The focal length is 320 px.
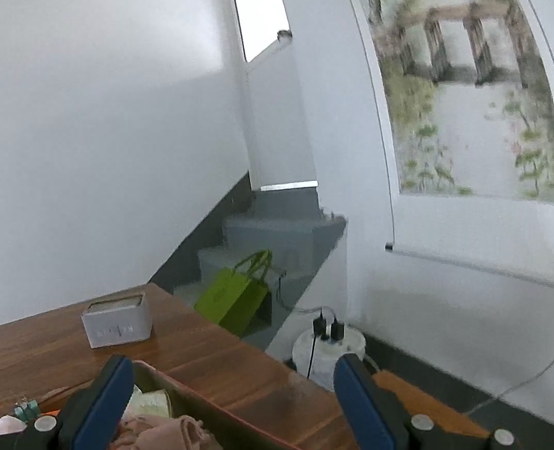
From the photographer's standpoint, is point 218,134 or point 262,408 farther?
point 218,134

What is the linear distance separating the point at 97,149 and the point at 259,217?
1.104 metres

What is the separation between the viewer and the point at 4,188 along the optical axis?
133.0 cm

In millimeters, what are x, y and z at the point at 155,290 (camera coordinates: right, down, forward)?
(-297, 157, 721)

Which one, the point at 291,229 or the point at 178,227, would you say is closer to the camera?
the point at 291,229

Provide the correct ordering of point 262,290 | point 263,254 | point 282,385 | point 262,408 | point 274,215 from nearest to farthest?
point 262,408 → point 282,385 → point 262,290 → point 263,254 → point 274,215

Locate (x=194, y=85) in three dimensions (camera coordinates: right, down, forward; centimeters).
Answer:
(-52.0, -95.7, 194.8)

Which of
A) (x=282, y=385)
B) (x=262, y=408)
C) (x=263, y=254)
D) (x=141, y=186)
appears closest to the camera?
(x=262, y=408)

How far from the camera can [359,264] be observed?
55.17 inches

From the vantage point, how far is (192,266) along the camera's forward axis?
2016 mm

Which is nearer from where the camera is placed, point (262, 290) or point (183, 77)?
point (262, 290)

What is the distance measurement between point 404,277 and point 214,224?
1.313 metres

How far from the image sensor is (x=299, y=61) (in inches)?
58.37

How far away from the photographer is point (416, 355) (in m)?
1.143

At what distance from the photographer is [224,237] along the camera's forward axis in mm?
2128

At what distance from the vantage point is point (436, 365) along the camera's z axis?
1050 mm

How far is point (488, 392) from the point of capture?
2.712ft

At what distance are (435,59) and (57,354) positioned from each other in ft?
4.253

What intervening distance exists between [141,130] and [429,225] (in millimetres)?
1661

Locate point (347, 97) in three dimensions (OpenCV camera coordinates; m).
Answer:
(0.316, -0.554, 1.276)

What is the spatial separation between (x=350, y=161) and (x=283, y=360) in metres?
0.932

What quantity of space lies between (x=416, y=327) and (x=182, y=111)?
71.21 inches

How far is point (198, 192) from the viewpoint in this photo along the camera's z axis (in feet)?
6.622
